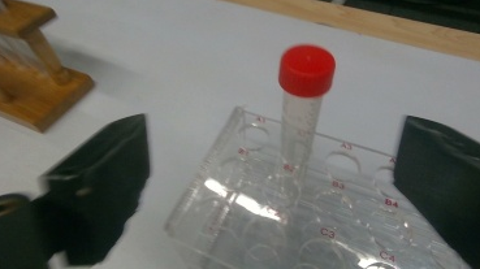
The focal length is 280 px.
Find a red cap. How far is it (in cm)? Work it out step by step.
Pixel: (307, 64)
Edge pixels: (280, 71), (333, 71)
Apparent size = 333 − 280 = 53 px
True size ≈ 1.9 cm
Distance from the camera = focal length × true size / apparent size = 280 × 1.9 / 53 = 10.0 cm
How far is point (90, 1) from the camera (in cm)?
41.0
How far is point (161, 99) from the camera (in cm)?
27.5
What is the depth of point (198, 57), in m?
0.316
